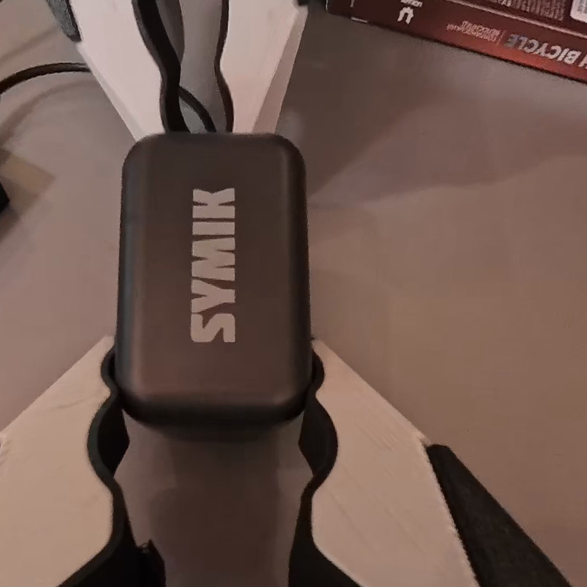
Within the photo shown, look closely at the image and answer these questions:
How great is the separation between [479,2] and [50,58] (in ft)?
0.651

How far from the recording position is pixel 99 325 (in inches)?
6.44

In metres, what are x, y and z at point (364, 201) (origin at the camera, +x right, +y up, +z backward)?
(0.027, 0.036, -0.217)

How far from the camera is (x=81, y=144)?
20.3 cm

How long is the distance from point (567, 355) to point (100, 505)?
0.612ft

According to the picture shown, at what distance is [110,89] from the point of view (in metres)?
0.147

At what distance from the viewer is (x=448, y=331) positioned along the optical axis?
0.631 ft

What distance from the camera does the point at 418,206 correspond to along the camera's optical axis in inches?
8.71

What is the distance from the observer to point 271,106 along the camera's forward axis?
0.506ft

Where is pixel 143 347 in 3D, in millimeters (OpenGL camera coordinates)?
(-35, -13, -101)

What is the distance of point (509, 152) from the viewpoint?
0.810 ft

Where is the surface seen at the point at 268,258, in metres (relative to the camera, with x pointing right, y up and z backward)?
(-0.007, 0.007, -0.116)

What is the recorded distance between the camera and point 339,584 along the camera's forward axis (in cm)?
6.3

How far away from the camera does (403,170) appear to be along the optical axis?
0.230 m
